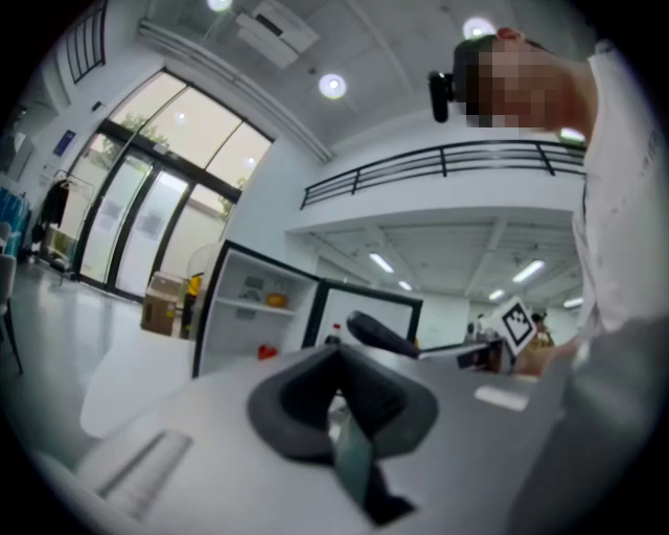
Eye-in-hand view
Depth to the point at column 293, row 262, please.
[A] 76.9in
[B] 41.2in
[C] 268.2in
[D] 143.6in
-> [D]
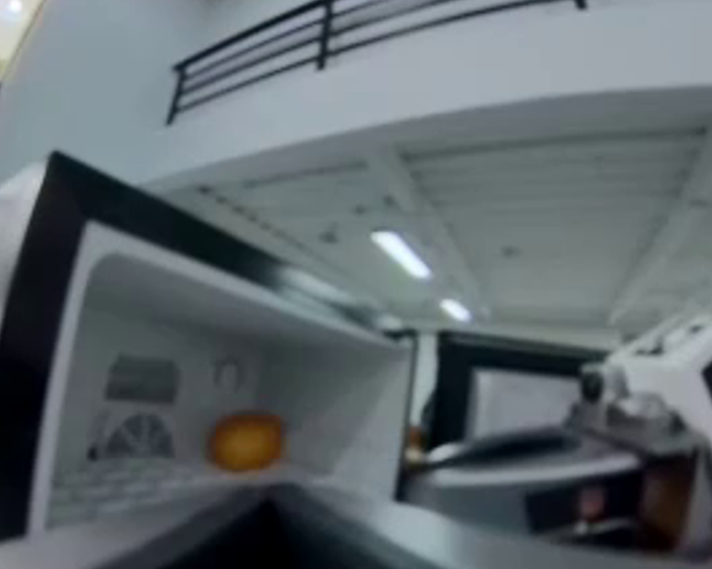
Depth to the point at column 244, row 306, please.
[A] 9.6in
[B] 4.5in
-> [A]
